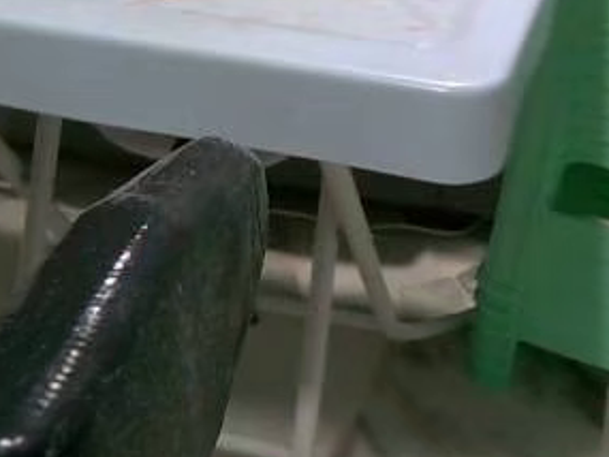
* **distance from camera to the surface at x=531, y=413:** 101.1 cm
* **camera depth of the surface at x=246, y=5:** 36.7 cm
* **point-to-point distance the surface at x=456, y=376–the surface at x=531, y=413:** 10.2 cm
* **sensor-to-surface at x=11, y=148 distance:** 97.1 cm
